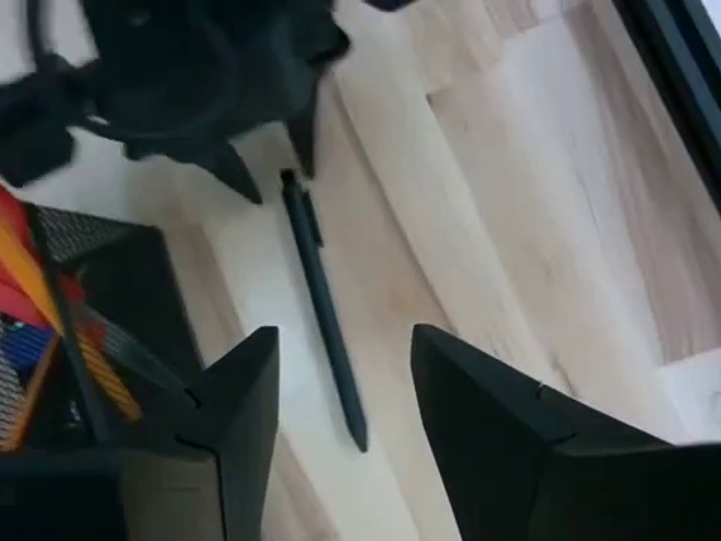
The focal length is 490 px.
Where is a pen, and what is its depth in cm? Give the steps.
Location: (322, 308)
Edge pixels: (288, 168), (367, 450)
Size in pixels = √((367 - 288)² + (450 - 168)²) = 293 px
Physical size ≈ 14.9 cm
Depth = focal length × physical size / size in pixels = 490 × 14.9 / 293 = 24.9 cm
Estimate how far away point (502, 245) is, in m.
0.239
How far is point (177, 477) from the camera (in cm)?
4.4
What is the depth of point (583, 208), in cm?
23.3
